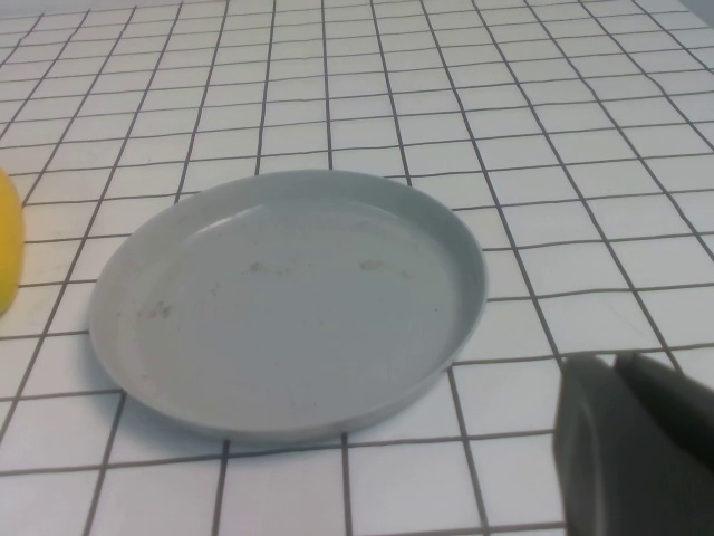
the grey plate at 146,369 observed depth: 30.8 centimetres
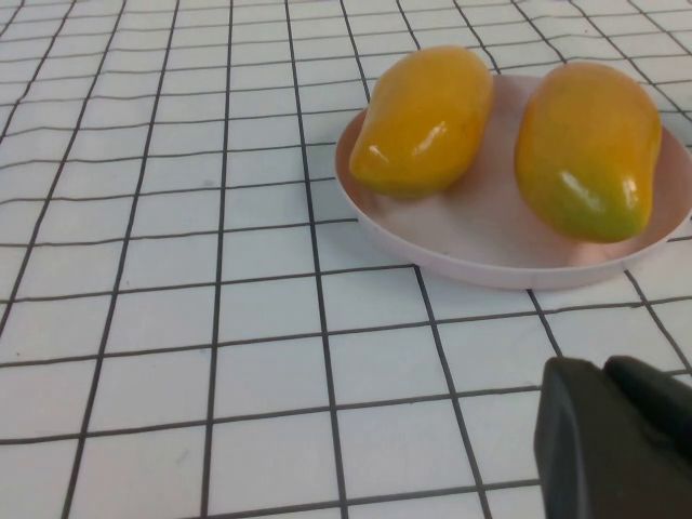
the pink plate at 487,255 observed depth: 31.9 centimetres
